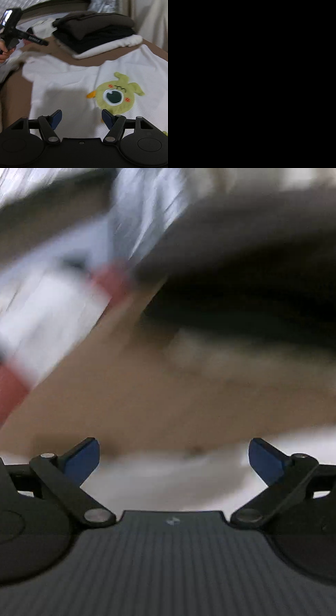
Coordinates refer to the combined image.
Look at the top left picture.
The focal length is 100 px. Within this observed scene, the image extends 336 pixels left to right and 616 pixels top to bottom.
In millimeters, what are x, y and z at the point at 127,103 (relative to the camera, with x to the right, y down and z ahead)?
(96, 42, 195)

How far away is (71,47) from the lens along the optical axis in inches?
12.01

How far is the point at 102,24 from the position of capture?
0.276 metres

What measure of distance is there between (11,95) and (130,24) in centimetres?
56.4

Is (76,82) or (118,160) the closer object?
(118,160)

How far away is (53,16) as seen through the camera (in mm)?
815

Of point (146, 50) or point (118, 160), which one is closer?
point (118, 160)

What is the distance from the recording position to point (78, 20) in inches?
9.81

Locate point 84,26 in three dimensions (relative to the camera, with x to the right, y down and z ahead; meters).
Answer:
(0.003, -0.178, 0.259)

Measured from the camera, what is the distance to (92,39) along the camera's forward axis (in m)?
0.306

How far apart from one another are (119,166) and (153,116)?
0.685 feet

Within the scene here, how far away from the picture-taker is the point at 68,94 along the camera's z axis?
23.5cm

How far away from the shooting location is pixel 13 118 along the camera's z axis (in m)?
0.202

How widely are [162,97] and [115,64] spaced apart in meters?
0.177

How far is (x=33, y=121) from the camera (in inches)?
3.21

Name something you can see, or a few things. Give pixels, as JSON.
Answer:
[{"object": "cream cover", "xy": [160, 23]}]

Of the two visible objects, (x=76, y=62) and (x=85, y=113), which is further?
(x=76, y=62)

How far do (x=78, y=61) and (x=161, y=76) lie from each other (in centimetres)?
29.0
